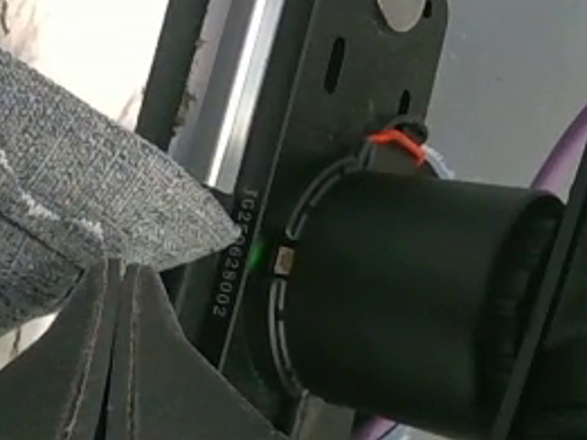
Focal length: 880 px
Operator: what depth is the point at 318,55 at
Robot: 23.6 cm
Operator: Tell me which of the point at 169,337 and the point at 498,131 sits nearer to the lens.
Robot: the point at 169,337
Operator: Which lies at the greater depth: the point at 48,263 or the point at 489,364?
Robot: the point at 489,364
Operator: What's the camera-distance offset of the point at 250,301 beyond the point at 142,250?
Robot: 6.4 cm
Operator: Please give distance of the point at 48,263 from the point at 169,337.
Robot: 5.3 cm
